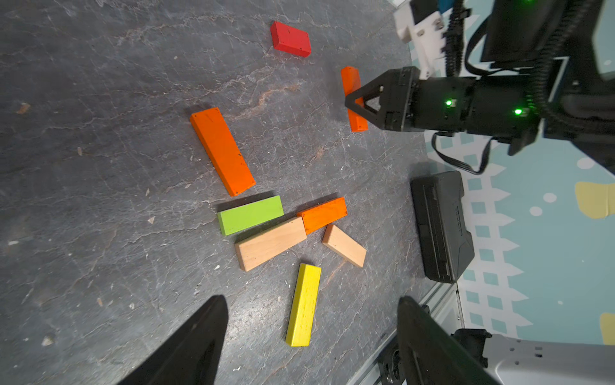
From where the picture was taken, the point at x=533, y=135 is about 207 mm away.
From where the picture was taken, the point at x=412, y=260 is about 489 mm away.
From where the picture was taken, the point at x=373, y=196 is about 420 mm away.
